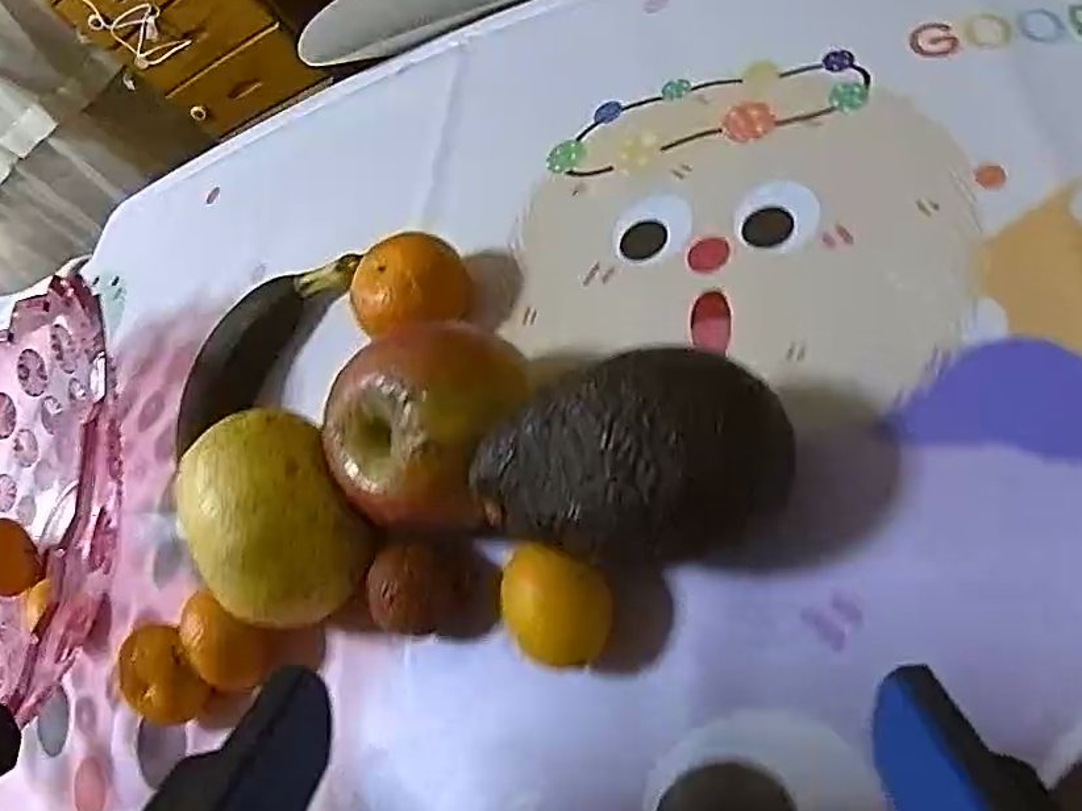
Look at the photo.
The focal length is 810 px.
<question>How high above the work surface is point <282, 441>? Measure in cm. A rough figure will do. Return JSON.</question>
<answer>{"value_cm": 6}</answer>
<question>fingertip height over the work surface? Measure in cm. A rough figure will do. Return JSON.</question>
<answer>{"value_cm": 9}</answer>
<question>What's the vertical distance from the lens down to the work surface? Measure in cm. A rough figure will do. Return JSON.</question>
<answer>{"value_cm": 21}</answer>
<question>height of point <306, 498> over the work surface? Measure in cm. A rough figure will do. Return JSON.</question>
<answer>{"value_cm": 5}</answer>
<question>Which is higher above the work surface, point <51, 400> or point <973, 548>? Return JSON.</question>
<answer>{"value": "point <51, 400>"}</answer>
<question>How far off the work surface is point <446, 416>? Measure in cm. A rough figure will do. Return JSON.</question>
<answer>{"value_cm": 5}</answer>
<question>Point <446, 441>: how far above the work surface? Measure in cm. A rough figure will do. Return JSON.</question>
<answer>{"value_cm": 5}</answer>
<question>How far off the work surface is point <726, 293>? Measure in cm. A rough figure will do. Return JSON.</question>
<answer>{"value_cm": 0}</answer>
